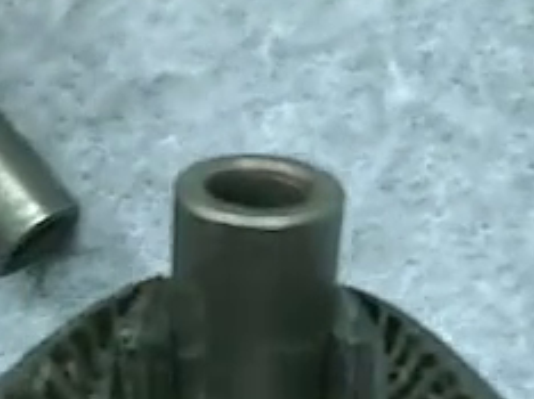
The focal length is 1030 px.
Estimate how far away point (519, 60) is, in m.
0.168
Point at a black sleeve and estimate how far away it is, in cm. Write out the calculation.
Pixel: (254, 233)
Opposite edges: (173, 324), (332, 331)
Size in the image = √((332 − 173)² + (331 − 324)²) = 159 px
Real size ≈ 1.7 cm
Distance = focal length × real size / size in the image = 1030 × 1.7 / 159 = 11.0 cm
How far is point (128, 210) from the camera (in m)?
0.175
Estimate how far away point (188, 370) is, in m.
0.112
